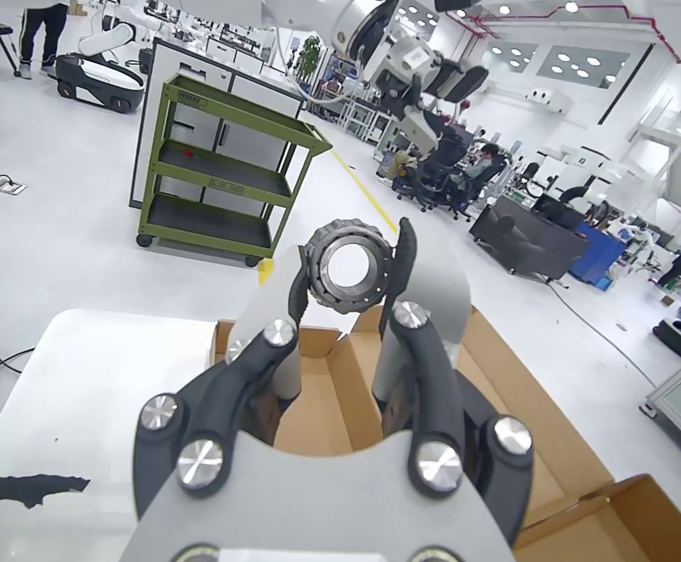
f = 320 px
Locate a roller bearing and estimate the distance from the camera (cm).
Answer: (347, 300), 13 cm
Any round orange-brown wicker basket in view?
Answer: No
